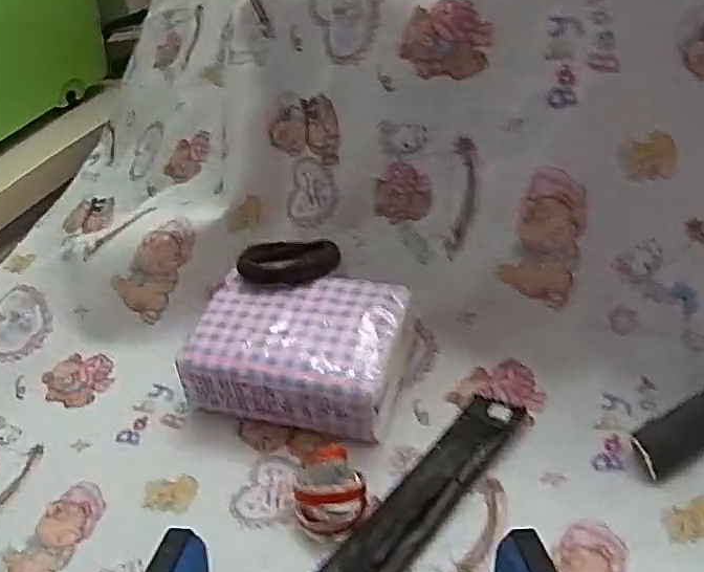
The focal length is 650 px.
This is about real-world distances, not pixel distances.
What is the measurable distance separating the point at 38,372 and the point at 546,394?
20.8 cm

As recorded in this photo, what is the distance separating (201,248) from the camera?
264mm

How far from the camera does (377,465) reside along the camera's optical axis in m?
0.20

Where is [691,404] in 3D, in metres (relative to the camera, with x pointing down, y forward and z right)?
(0.036, 0.188, 0.112)

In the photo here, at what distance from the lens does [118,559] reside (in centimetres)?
18.2

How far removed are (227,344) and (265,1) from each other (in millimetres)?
144

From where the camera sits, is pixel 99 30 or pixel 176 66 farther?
pixel 99 30

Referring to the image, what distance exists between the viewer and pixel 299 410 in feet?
0.69

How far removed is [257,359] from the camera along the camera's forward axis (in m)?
0.21

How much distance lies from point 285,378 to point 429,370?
0.06 metres

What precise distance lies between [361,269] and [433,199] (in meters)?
0.04

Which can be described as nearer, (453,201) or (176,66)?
(453,201)

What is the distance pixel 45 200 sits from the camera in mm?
418

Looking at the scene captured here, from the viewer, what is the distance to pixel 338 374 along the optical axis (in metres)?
0.20

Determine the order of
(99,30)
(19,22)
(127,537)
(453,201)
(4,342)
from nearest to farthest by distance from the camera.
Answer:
(127,537) → (453,201) → (4,342) → (19,22) → (99,30)

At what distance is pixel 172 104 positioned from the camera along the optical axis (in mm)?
333

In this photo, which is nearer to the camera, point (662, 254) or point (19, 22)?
point (662, 254)

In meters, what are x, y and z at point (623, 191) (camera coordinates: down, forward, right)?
(-0.033, 0.196, 0.088)

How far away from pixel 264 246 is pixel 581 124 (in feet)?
0.41

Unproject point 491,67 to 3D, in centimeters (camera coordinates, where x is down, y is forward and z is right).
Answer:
(-7.5, 20.6, 4.7)

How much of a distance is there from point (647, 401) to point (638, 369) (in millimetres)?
12

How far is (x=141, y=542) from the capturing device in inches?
7.35

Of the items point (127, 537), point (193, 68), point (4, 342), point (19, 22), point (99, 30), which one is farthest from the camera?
point (99, 30)
